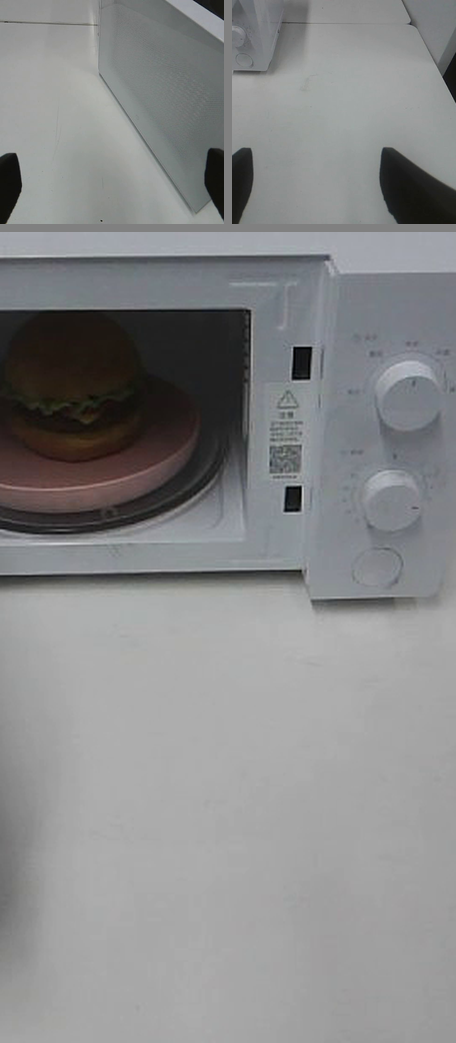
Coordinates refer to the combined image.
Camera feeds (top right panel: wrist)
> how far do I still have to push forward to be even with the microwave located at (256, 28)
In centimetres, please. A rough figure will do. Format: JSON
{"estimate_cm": 37}
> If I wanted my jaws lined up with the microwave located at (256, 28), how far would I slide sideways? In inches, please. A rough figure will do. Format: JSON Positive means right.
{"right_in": -4}
